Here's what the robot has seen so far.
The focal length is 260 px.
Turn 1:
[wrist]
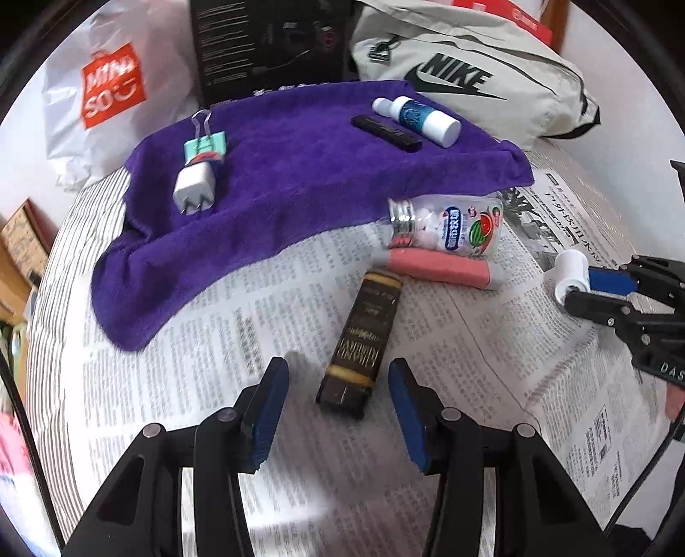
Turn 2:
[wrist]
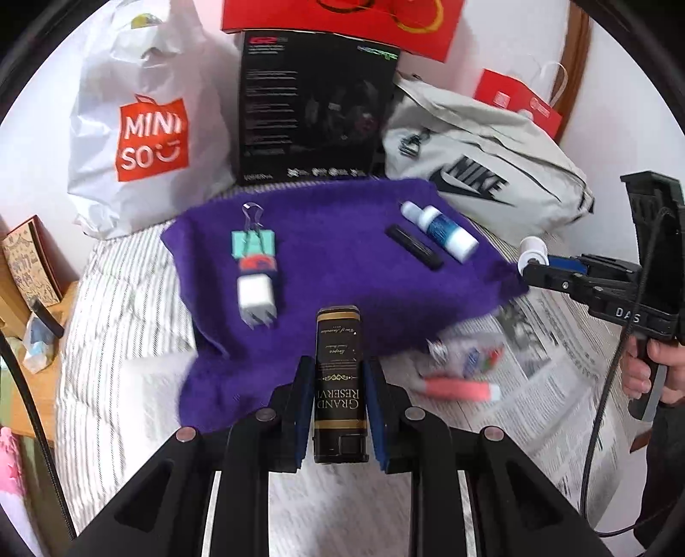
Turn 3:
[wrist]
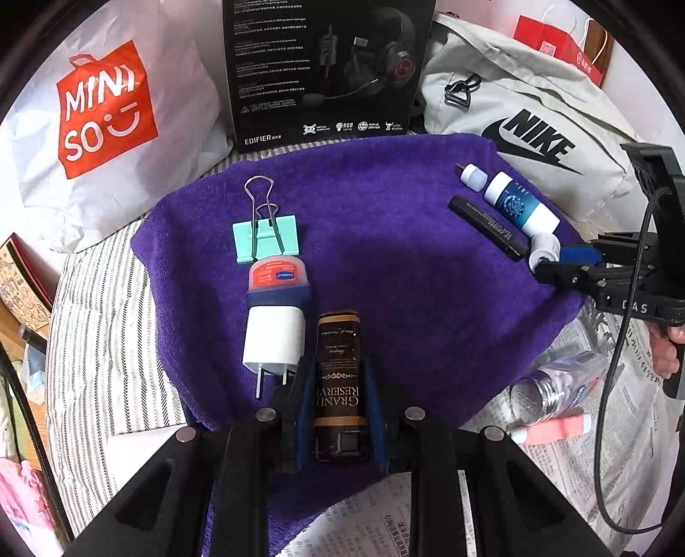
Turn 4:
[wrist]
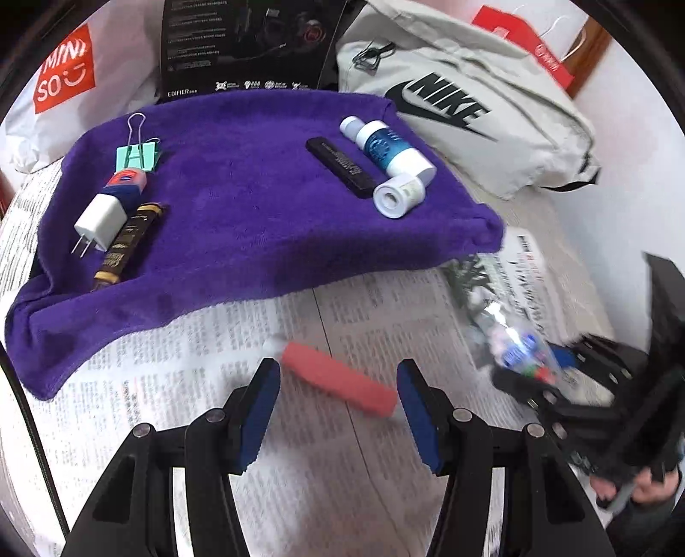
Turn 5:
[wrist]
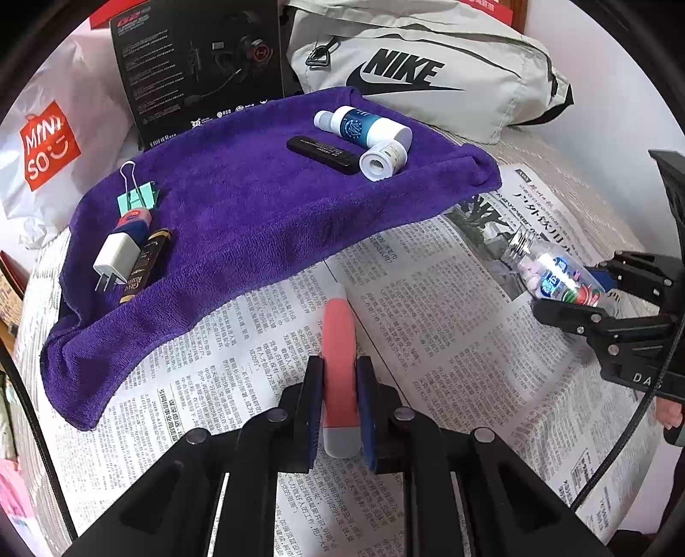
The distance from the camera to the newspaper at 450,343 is 5.3in.
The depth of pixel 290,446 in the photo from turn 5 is 2.8in.
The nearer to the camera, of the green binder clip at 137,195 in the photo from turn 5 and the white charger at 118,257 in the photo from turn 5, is the white charger.
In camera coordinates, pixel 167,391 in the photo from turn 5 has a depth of 4.6in.
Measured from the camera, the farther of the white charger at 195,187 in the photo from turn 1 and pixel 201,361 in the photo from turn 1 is the white charger at 195,187 in the photo from turn 1.
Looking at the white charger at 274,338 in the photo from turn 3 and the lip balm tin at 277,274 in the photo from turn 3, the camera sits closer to the white charger.
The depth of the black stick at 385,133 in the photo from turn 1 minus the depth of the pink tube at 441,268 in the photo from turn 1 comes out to 2.9in.
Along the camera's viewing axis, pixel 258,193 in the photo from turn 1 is 7.2in out.
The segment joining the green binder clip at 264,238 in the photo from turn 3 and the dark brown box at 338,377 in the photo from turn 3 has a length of 3.9in.
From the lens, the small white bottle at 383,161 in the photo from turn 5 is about 7.0in away.
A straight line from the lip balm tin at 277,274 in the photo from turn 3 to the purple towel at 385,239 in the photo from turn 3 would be 3.3in long.
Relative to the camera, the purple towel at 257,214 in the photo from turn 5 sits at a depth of 7.0in.
